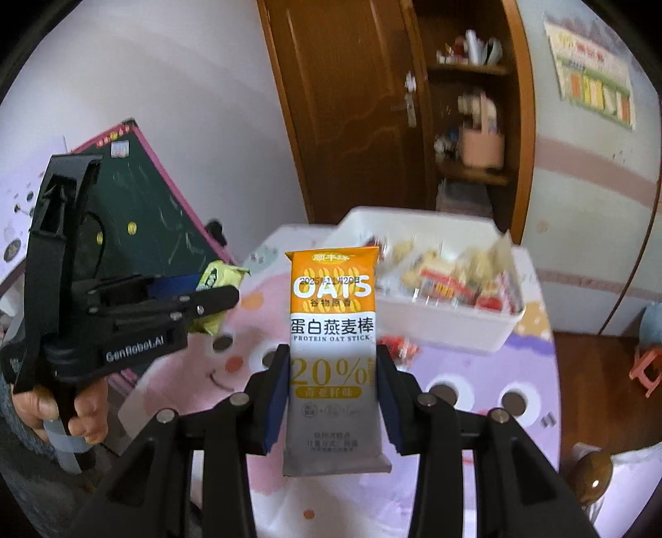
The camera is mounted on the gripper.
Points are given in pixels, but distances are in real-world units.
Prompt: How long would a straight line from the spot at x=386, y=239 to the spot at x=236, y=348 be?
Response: ~36.4 cm

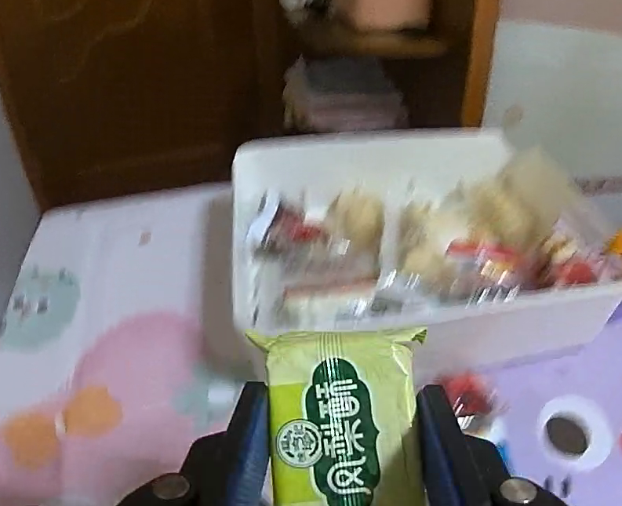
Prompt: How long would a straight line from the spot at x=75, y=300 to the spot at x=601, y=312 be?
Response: ~48.1 cm

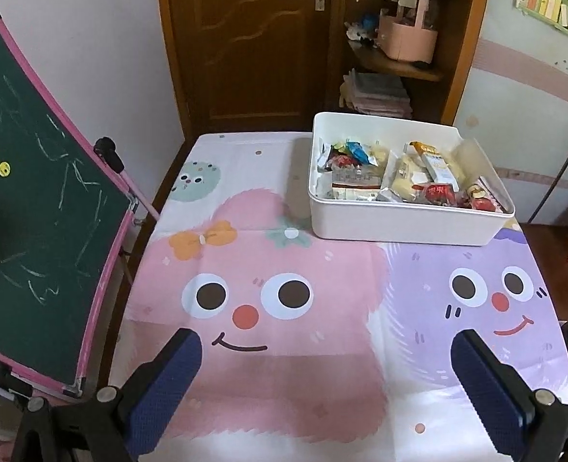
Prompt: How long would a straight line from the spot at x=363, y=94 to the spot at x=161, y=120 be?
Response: ~102.5 cm

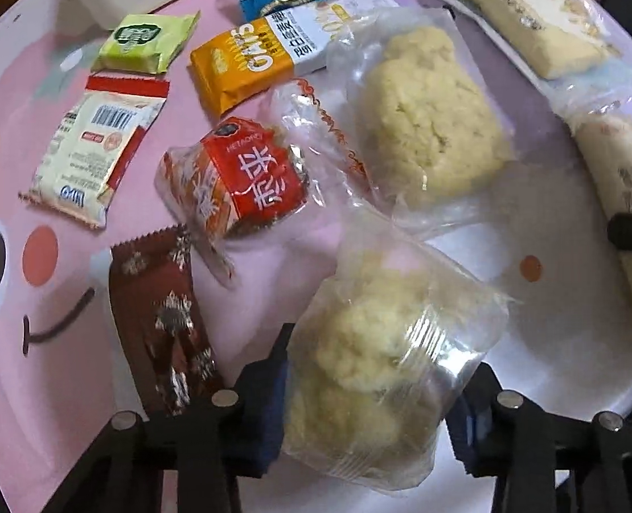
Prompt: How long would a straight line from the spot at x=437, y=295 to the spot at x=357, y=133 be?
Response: ~8.8 cm

